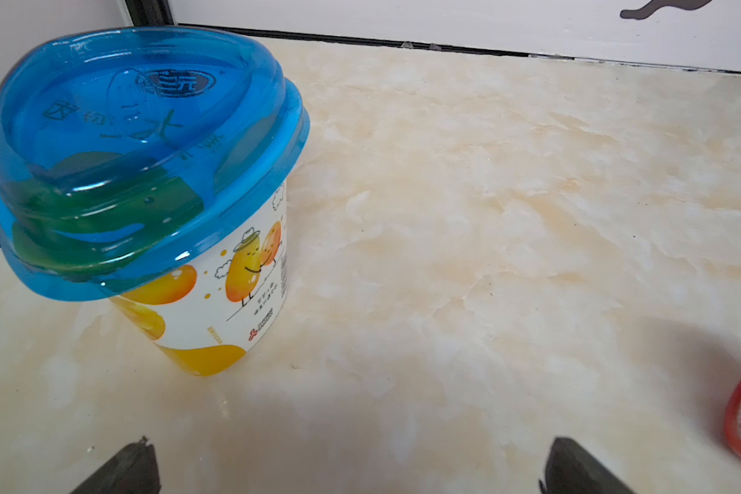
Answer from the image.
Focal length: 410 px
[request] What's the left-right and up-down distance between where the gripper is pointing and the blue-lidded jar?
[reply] Left by 56 mm, up by 61 mm.
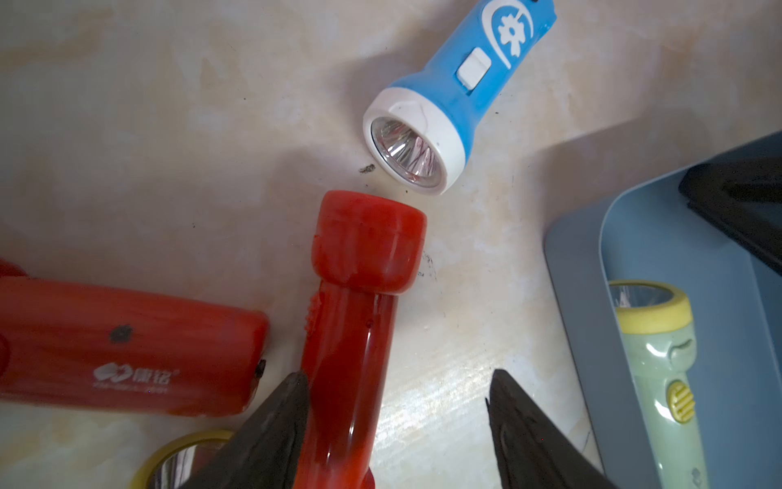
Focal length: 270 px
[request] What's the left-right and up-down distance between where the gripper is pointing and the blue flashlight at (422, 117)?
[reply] Right by 10 mm, up by 79 mm.
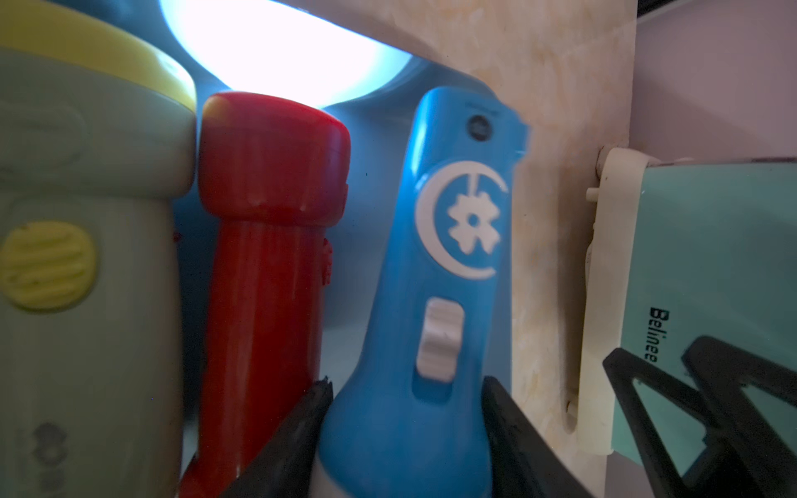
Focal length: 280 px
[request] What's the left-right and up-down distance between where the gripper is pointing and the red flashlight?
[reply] Left by 36 mm, up by 74 mm.
